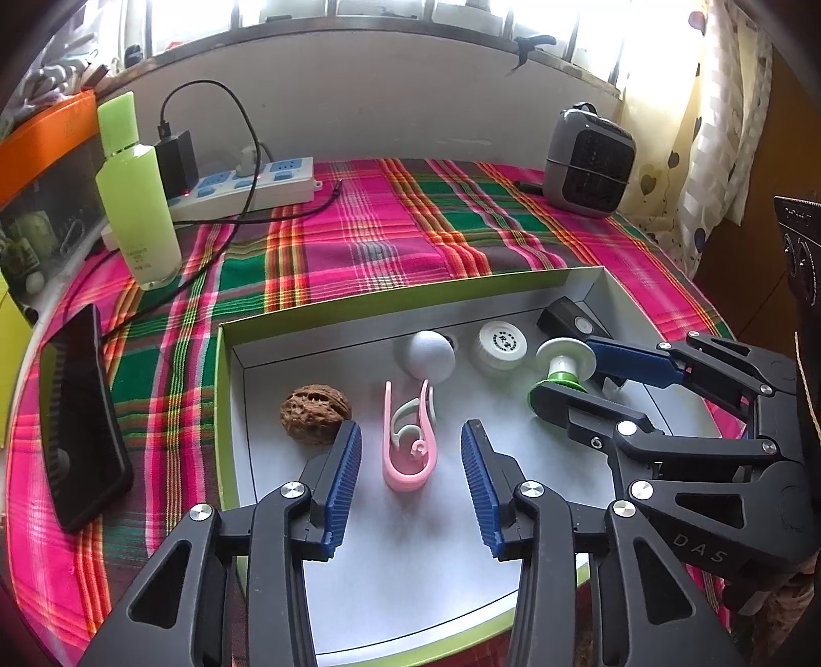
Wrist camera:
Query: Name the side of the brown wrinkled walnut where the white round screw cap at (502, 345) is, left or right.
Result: Right.
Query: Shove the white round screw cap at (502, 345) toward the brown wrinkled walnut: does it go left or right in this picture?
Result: Left.
